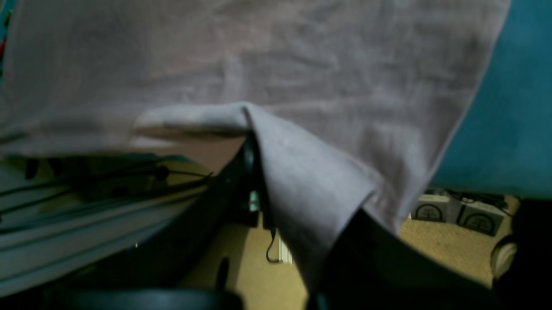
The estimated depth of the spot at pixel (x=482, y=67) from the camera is 11.4 centimetres.
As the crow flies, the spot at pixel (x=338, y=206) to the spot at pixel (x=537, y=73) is 12.1 centimetres.
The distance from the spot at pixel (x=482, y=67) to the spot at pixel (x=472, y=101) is 1.7 centimetres.
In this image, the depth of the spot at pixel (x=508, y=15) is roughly 10.8 centimetres.
